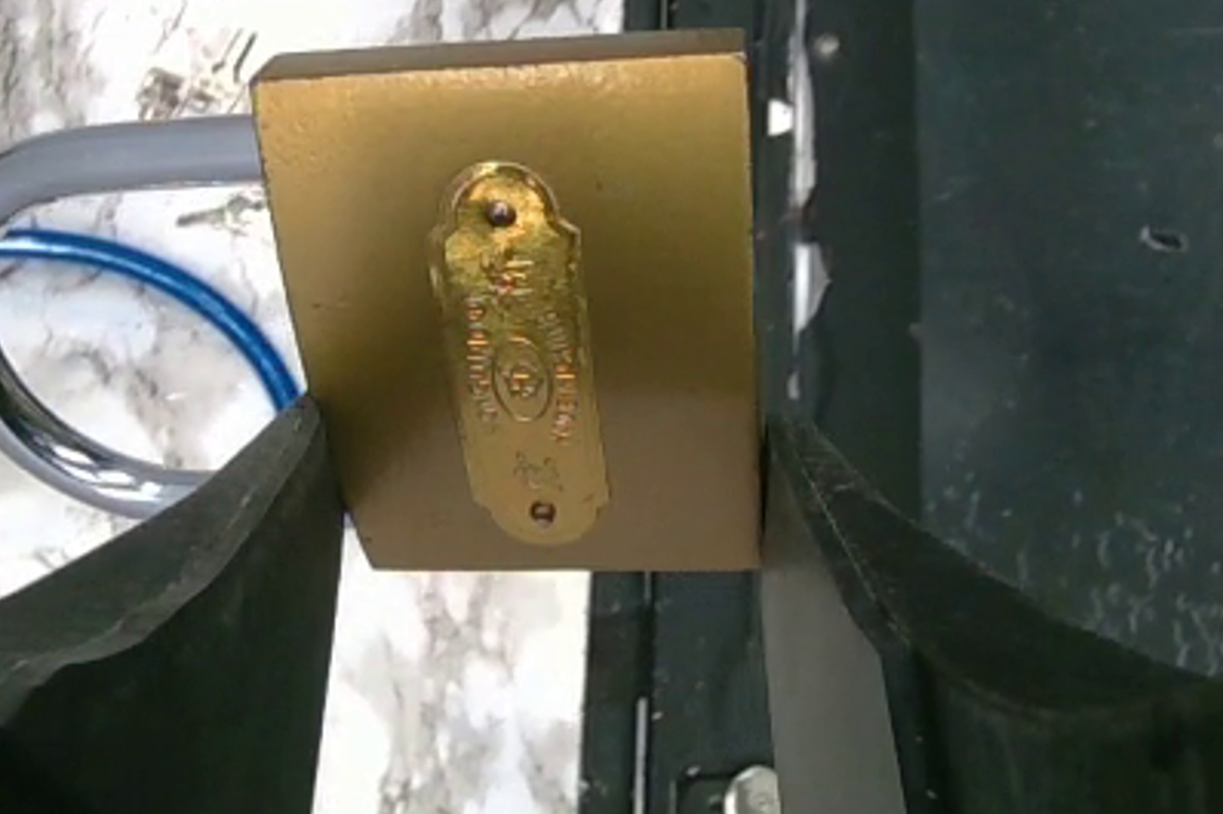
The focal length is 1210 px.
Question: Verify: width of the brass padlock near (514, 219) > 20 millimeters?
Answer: Yes.

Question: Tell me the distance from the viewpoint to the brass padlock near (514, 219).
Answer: 122 millimeters.

